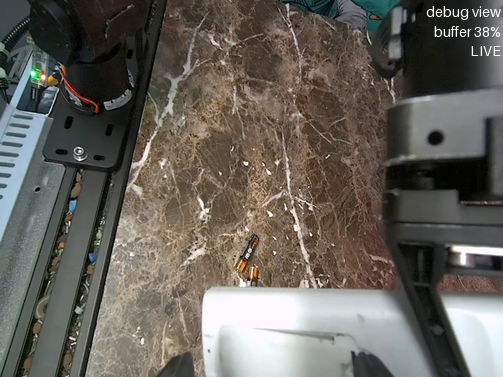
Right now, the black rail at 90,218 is 27.0 centimetres from the gripper tips.
